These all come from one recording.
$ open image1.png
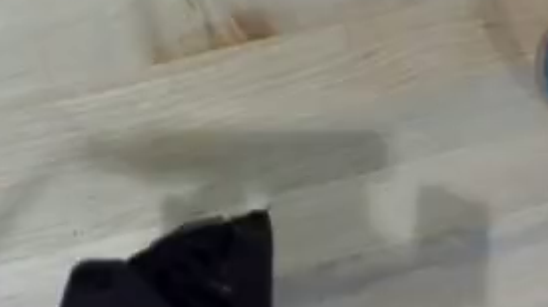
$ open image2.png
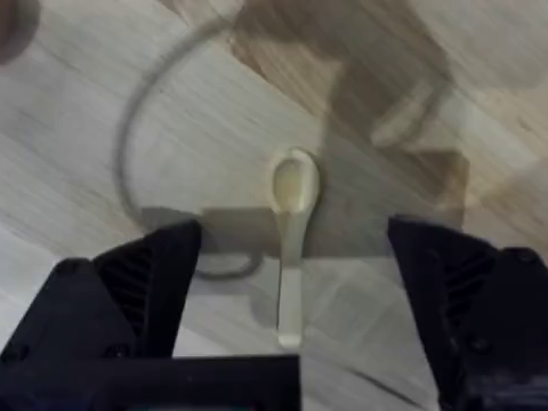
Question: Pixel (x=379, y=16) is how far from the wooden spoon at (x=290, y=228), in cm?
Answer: about 10.2 centimeters

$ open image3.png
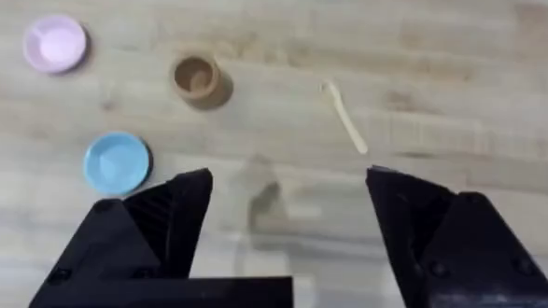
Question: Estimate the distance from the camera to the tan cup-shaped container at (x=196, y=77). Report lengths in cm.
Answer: about 44.0 centimeters

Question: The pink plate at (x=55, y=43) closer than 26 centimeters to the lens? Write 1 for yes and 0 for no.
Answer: 0

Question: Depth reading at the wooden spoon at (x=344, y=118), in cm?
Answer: about 44.3 centimeters

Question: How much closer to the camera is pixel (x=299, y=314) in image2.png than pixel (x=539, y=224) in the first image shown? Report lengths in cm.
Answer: 21.3 centimeters

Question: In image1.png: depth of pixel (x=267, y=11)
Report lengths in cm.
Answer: about 43.1 centimeters

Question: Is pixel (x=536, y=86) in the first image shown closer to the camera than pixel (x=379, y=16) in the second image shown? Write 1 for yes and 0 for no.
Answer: 0

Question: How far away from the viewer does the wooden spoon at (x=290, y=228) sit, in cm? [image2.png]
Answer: about 20.4 centimeters

